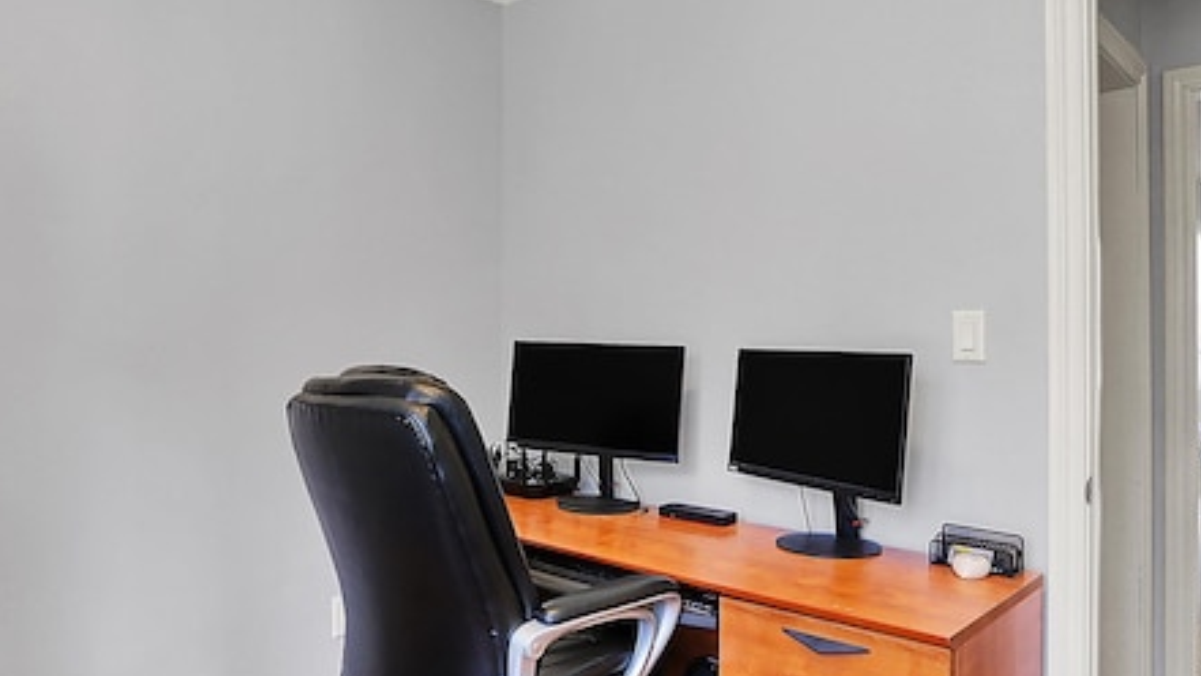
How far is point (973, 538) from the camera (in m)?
2.14
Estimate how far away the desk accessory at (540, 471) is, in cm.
306.7
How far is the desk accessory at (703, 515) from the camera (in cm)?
266.4
